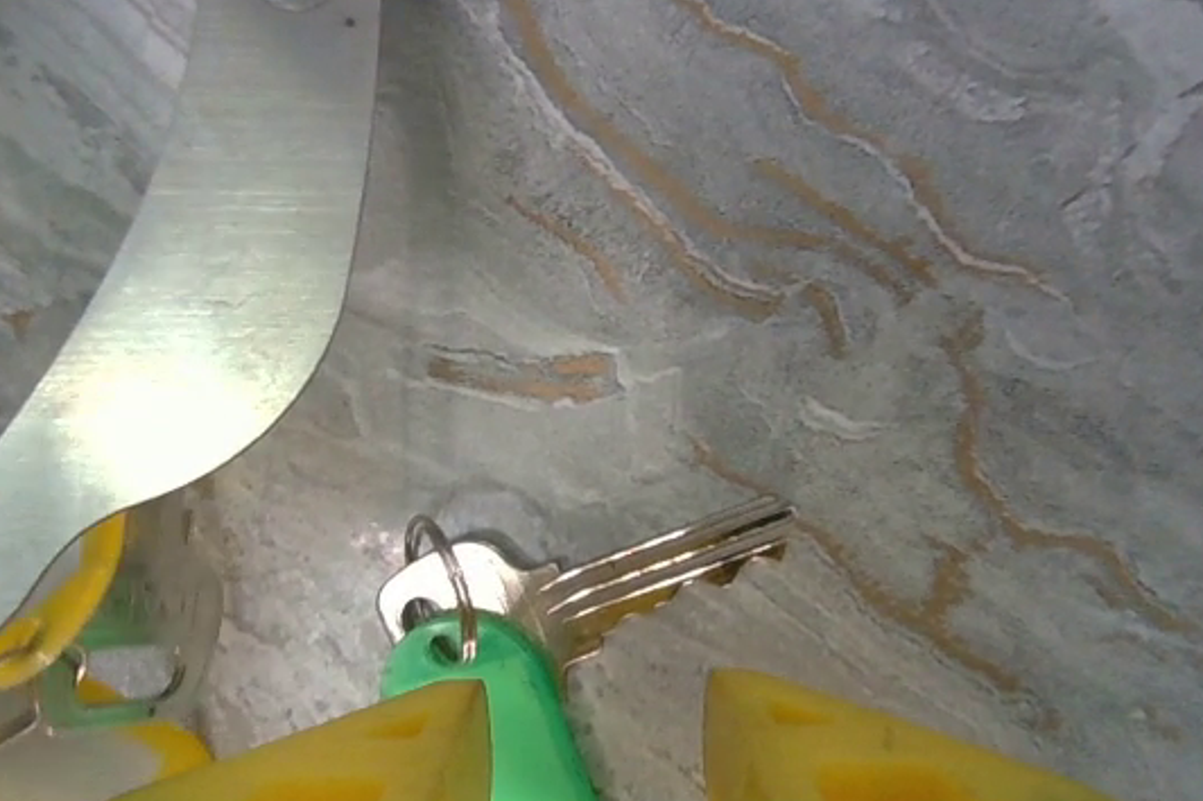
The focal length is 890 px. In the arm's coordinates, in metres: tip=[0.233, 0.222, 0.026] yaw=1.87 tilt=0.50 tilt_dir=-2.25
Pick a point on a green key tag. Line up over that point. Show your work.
Green key tag: pixel (505, 768)
Going straight down, the gripper lands at: (627, 677)
Gap right in the image ≈ -0.014 m
Gap up in the image ≈ -0.011 m
Image right, in the arm's axes = (cos(yaw), sin(yaw)) = (cos(1.87), sin(1.87)) = (-0.295, 0.956)
Image up, in the arm's axes = (-sin(yaw), cos(yaw)) = (-0.956, -0.295)
Move = gap right · image right + gap up · image up = -0.014 · (-0.295, 0.956) + (-0.011) · (-0.956, -0.295) = (0.015, -0.010) m
Goal = tip + move = (0.233, 0.222) + (0.015, -0.010) = (0.248, 0.212) m
Distance to move = √(0.015² + (-0.010)²) = 0.018 m
Lined up to begin with (within 0.02 m)? 0.018 < 0.02, so yes
